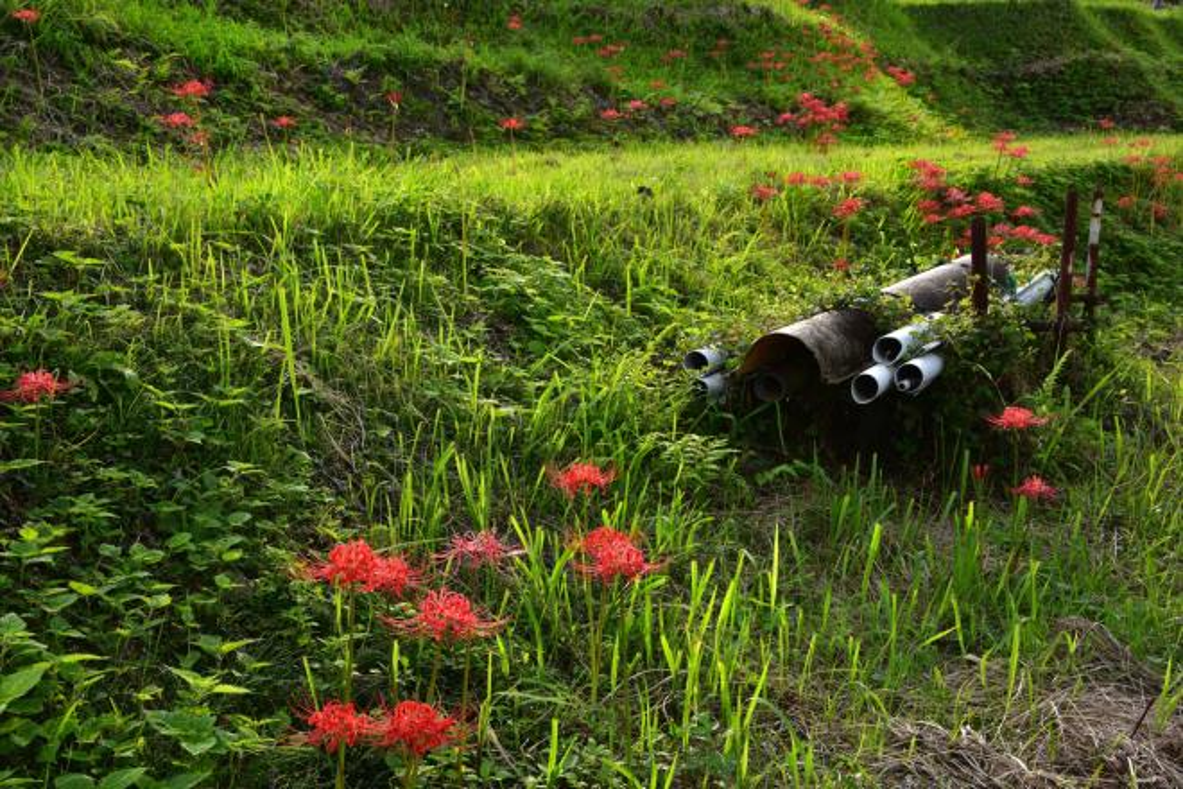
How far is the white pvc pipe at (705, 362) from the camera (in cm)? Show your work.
Edges: (683, 365), (727, 353)
Real size ≈ 21.9 cm
Apparent size = sqrt((727 - 683)^2 + (365 - 353)^2) = 46 px
Focal length ≈ 1000 px
Depth = focal length * real size / apparent size = 1000 * 21.9 / 46 = 476.1 cm
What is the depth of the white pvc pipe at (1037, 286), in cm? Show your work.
Edges: (1013, 303), (1057, 274)
Real size ≈ 32.1 cm
Apparent size = sqrt((1057 - 1013)^2 + (303 - 274)^2) = 53 px
Depth = focal length * real size / apparent size = 1000 * 32.1 / 53 = 605.7 cm
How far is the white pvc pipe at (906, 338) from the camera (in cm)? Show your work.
Edges: (871, 356), (934, 329)
Real size ≈ 31.8 cm
Apparent size = sqrt((934 - 871)^2 + (356 - 329)^2) = 69 px
Depth = focal length * real size / apparent size = 1000 * 31.8 / 69 = 460.9 cm
